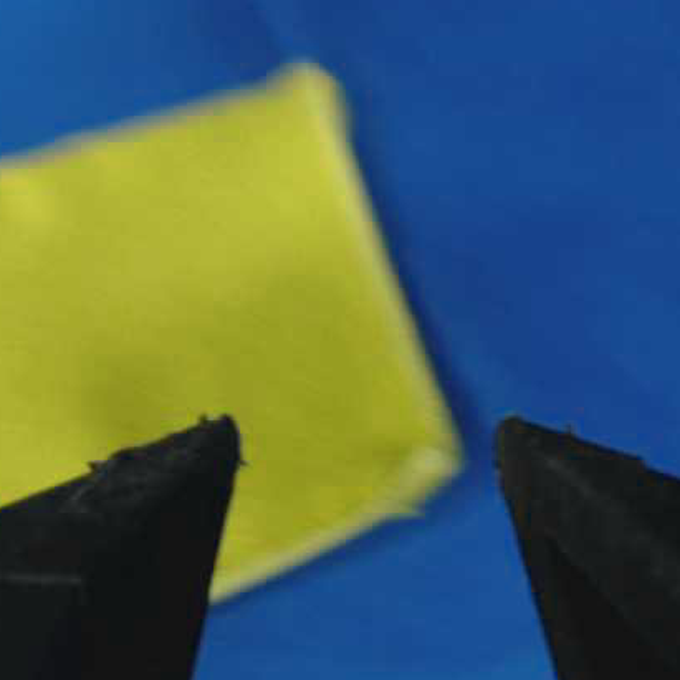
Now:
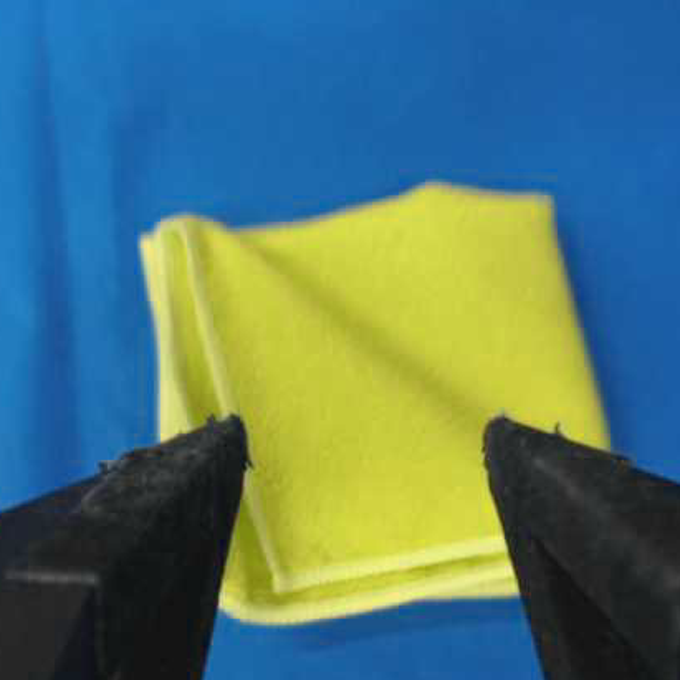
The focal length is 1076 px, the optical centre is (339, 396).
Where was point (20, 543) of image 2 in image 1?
on the gripper
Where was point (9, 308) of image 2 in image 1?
out of view
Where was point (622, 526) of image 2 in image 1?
on the gripper
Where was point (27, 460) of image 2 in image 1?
out of view
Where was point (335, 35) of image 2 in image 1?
out of view
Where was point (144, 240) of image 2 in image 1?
out of view
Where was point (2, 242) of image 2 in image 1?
out of view
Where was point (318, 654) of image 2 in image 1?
out of view
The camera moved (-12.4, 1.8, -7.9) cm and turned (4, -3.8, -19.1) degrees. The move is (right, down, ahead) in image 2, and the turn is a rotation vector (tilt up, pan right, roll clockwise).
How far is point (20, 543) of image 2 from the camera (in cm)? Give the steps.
In image 1: it moves with the camera, so can't triangulate
Depth by eye ≈ 9.1 cm
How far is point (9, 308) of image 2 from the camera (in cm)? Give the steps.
In image 1: out of view, so can't triangulate
Depth by eye ≈ 39.4 cm
